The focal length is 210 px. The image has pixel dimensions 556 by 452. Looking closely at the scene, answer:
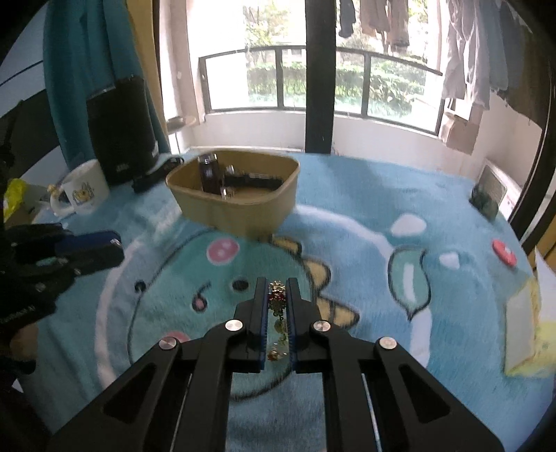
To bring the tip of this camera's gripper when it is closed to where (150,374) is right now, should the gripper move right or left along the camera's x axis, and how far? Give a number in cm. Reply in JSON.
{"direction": "left", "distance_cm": 4.5}

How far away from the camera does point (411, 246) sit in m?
0.205

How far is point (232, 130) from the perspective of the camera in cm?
182.6

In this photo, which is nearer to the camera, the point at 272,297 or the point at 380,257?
the point at 272,297

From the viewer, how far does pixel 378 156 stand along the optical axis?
164.2 centimetres

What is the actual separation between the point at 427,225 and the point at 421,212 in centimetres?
2.5

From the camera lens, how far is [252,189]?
0.276 metres

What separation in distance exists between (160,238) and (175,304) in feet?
0.339

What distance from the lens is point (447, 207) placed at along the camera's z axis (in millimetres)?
250

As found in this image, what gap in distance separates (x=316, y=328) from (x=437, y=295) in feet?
0.532

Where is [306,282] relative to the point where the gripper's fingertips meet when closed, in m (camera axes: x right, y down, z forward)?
(0.027, 0.010, 0.059)

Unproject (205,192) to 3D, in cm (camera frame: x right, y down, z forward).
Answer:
(-8.7, -4.7, 25.2)

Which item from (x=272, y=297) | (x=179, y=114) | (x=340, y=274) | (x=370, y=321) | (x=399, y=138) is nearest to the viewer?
(x=272, y=297)

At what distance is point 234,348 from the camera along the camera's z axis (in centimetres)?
7.0

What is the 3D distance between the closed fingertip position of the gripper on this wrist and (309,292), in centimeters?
6.0

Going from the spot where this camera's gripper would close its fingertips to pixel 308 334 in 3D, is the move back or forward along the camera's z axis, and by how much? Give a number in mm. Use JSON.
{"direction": "back", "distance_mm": 51}

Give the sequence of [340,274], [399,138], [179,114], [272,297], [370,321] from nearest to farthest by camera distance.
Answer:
[272,297] < [370,321] < [340,274] < [399,138] < [179,114]

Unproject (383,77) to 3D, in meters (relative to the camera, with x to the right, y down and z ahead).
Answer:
(0.883, -1.257, 1.249)

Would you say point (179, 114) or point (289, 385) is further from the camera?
point (179, 114)

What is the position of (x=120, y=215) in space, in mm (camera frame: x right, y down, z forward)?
(-255, -25, 283)

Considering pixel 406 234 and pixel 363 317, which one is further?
pixel 406 234

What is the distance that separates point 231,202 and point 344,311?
0.460 ft

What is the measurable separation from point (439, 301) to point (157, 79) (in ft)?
2.187

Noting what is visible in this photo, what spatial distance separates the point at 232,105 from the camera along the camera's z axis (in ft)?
5.761

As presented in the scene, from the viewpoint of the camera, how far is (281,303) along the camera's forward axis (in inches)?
4.48

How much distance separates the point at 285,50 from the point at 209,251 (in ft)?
6.075

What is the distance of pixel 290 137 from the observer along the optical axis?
1.766 metres
